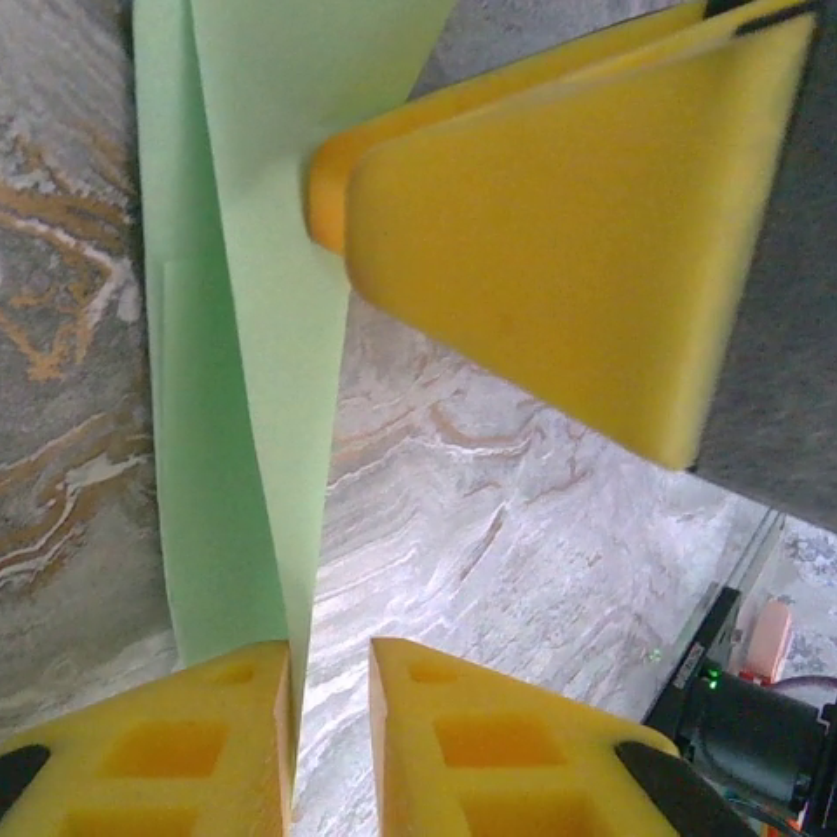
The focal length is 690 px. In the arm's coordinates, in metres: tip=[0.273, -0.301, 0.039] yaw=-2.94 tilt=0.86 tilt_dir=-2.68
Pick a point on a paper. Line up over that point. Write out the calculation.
Paper: pixel (250, 349)
Going straight down, the gripper lands at: (223, 619)
Offset right in the image ≈ 0.007 m
Offset up in the image ≈ 0.043 m
Image right, in the arm's axes = (cos(yaw), sin(yaw)) = (cos(-2.94), sin(-2.94)) = (-0.980, -0.200)
Image up, in the arm's axes = (-sin(yaw), cos(yaw)) = (0.200, -0.980)
Move = offset right × image right + offset up × image up = 0.007 × (-0.980, -0.200) + 0.043 × (0.200, -0.980) = (0.002, -0.044) m
Target = tip + move = (0.273, -0.301) + (0.002, -0.044) = (0.275, -0.345) m
Distance to move = √(0.002² + (-0.044)²) = 0.044 m
Lined up before the move (within 0.02 m)? 0.044 ≥ 0.02, so no
